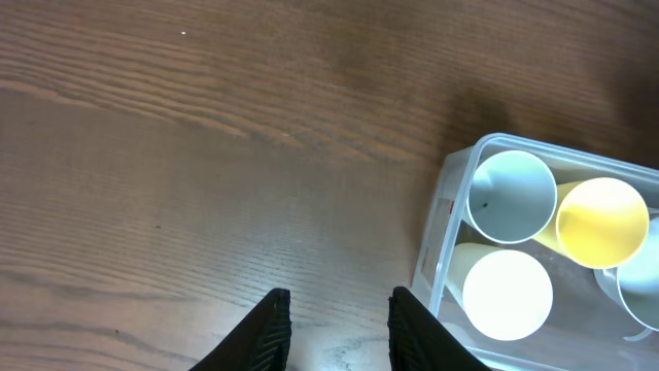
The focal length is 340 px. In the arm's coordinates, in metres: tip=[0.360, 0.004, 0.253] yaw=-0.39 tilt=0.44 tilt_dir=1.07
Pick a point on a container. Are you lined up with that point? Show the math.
Container: pixel (578, 341)
Where the gripper would land: (318, 213)
Offset right in the image ≈ 0.297 m
Offset up in the image ≈ -0.146 m
Image right, in the arm's axes = (cos(yaw), sin(yaw)) = (cos(-0.39), sin(-0.39)) = (0.925, -0.380)
Image up, in the arm's axes = (-sin(yaw), cos(yaw)) = (0.380, 0.925)
Move = offset right × image right + offset up × image up = 0.297 × (0.925, -0.380) + (-0.146) × (0.380, 0.925) = (0.219, -0.248) m
Goal = tip + move = (0.360, 0.004) + (0.219, -0.248) = (0.579, -0.244) m
Distance to move = √(0.219² + (-0.248)²) = 0.331 m
Lined up (within 0.02 m)? 0.331 ≥ 0.02, so no
